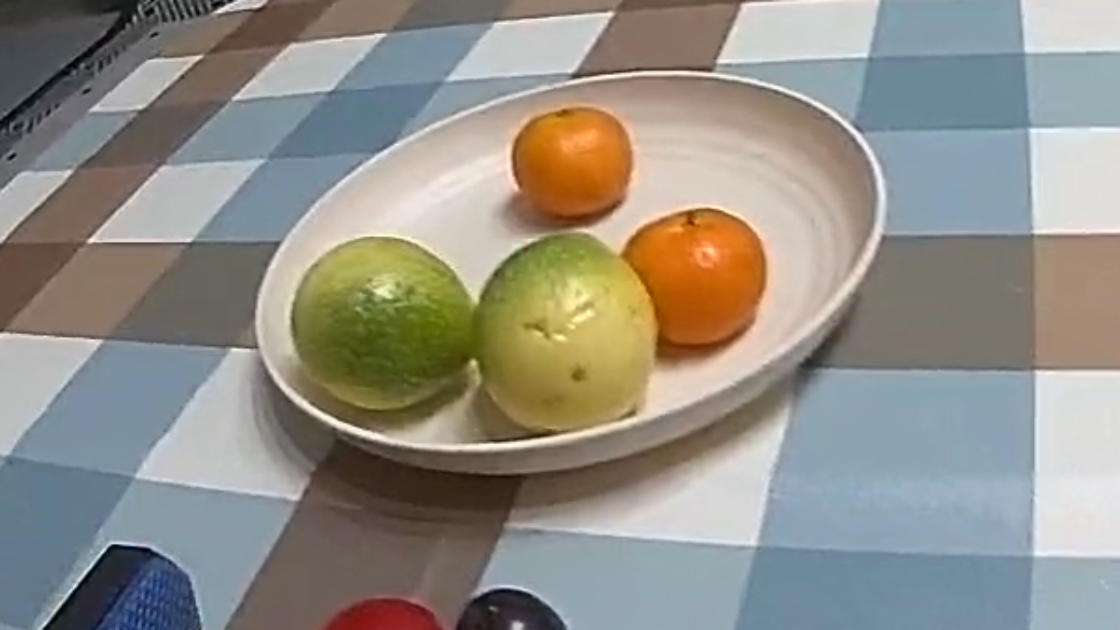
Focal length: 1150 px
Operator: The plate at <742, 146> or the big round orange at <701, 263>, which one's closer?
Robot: The big round orange
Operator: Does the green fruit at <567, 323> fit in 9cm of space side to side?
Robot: Yes
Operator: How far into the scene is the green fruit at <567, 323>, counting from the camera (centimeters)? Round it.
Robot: About 28cm
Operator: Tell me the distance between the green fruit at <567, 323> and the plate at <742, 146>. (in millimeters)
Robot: About 145mm
